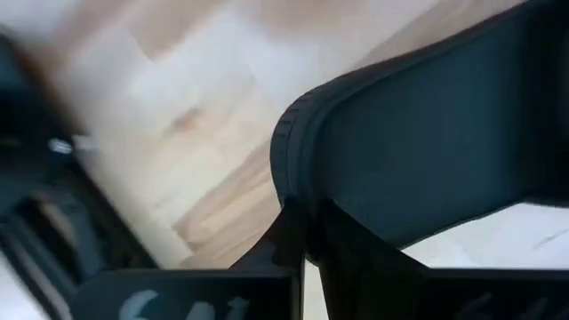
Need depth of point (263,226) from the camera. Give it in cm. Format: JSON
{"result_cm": 21.9}
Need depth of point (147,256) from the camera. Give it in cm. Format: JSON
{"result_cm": 22.5}
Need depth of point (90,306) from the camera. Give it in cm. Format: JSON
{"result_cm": 3.5}
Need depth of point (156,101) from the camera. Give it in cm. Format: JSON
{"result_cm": 21.2}
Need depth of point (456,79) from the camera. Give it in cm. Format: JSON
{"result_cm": 17.3}
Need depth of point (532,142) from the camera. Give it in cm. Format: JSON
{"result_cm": 19.1}
